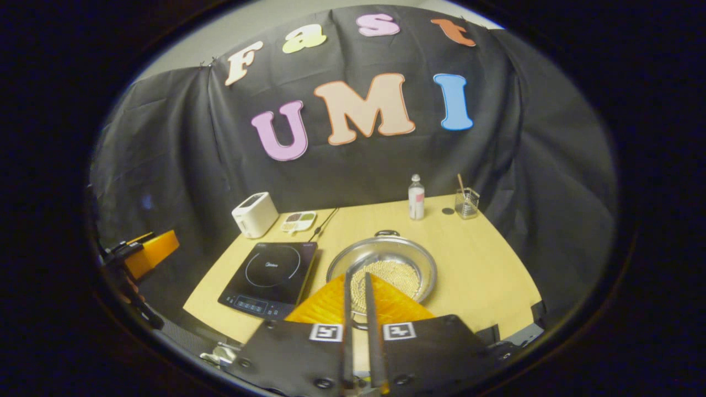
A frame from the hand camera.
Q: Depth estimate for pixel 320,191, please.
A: 87.3 centimetres
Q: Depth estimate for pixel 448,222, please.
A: 63.5 centimetres
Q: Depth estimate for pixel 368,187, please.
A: 85.0 centimetres
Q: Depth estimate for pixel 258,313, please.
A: 31.1 centimetres
